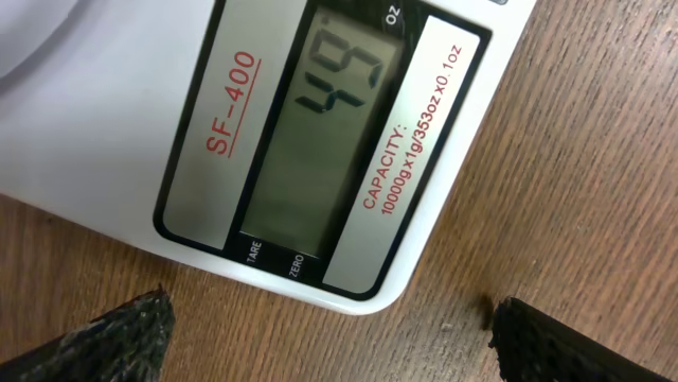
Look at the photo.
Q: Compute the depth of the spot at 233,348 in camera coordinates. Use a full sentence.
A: The spot at 233,348 lies at roughly 10.8 centimetres from the camera.
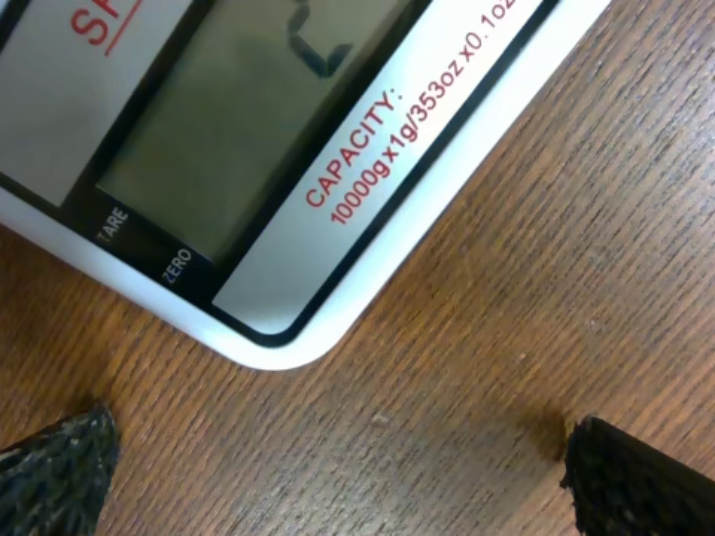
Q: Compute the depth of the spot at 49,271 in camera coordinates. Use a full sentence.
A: The spot at 49,271 lies at roughly 9.0 centimetres from the camera.
